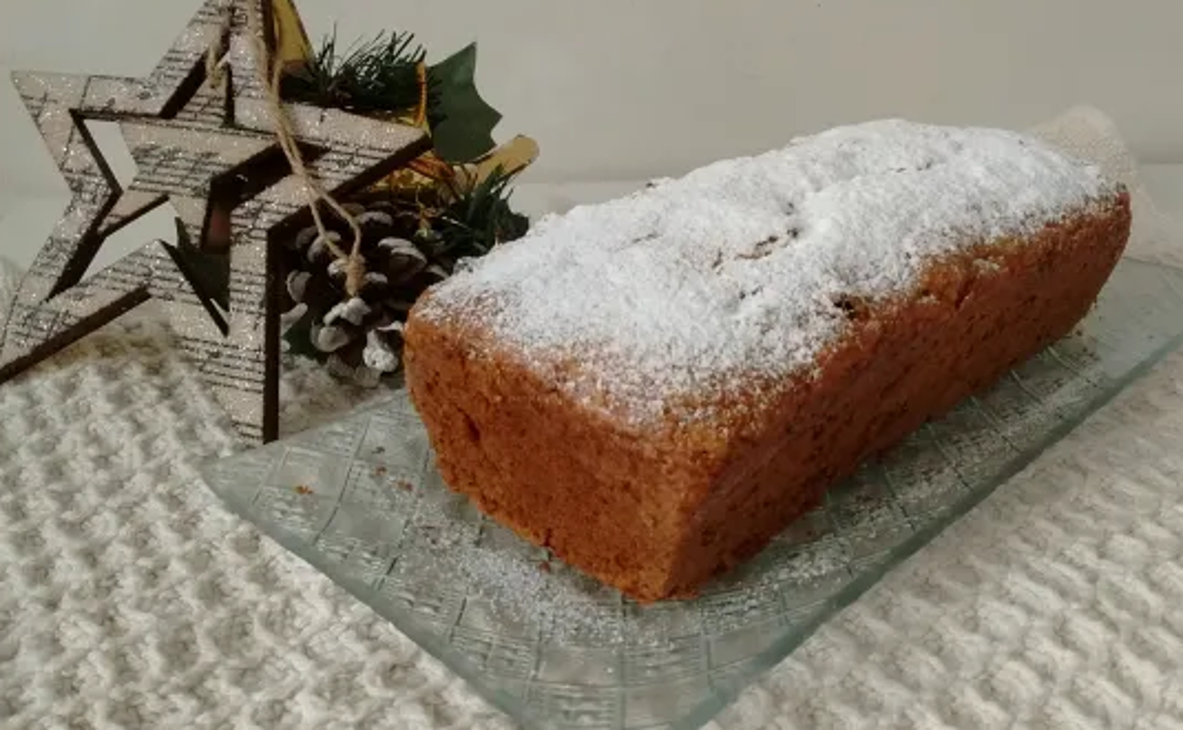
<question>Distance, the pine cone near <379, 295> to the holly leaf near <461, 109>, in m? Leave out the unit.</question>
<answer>0.10</answer>
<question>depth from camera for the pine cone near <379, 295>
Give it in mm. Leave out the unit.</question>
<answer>747</answer>
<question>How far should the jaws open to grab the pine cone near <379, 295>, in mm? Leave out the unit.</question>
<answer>47</answer>
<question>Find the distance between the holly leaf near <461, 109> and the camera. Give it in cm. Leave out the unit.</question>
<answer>81</answer>
